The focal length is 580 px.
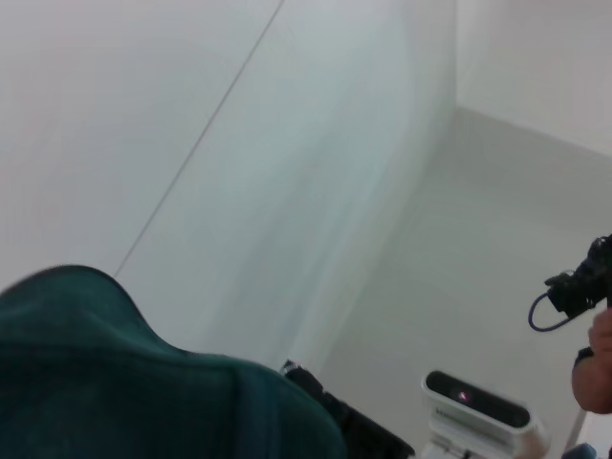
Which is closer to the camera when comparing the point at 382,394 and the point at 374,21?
the point at 374,21

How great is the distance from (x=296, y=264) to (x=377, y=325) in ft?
1.43

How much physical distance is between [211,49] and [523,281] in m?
1.04

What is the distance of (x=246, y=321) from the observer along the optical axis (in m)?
0.98

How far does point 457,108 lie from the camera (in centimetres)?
149.4

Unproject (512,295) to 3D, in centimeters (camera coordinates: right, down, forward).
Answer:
(50.5, 15.3, 139.6)

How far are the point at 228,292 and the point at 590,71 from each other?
40.53 inches

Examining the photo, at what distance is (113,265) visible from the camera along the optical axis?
64.7 cm

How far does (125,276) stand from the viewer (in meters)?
0.67

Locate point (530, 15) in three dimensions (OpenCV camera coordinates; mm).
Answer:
(537, -504, 1371)

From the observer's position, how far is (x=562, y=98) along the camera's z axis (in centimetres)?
141.3

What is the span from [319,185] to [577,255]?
75.5 centimetres

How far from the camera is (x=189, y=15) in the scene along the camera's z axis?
1.937 ft

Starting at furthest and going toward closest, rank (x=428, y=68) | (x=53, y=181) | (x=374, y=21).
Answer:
(x=428, y=68)
(x=374, y=21)
(x=53, y=181)

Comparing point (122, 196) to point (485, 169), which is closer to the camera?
point (122, 196)

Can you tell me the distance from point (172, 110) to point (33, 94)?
0.17 m

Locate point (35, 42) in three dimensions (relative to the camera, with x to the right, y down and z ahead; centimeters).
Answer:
(-20.8, -15.0, 46.4)

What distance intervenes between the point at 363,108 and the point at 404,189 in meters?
0.41

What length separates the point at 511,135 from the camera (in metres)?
1.48

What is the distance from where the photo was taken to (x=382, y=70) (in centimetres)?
102.3

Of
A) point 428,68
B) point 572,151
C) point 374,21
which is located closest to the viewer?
point 374,21

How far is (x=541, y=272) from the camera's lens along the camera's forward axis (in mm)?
1401

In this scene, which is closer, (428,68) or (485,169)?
(428,68)
